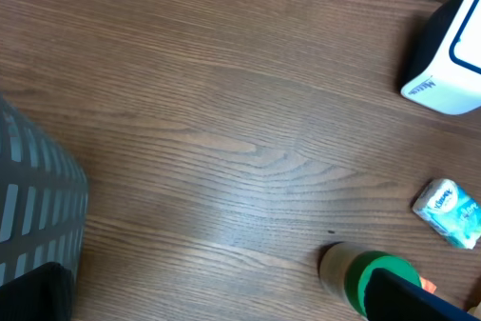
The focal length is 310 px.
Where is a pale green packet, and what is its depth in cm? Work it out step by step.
Position in the image: (445, 206)
Opposite edges: (437, 231), (468, 195)
Apparent size = sqrt((468 - 437)^2 + (231 - 195)^2) = 48 px
Actual size: about 5.6 cm
Depth = focal length * actual size / apparent size = 310 * 5.6 / 48 = 36.2 cm
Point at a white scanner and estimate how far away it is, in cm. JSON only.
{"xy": [464, 63], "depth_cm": 33.7}
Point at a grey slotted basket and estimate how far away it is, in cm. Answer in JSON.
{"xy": [30, 210], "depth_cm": 17.4}
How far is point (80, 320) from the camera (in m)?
0.336
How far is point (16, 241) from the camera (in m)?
0.156
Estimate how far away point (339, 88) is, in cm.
39.0
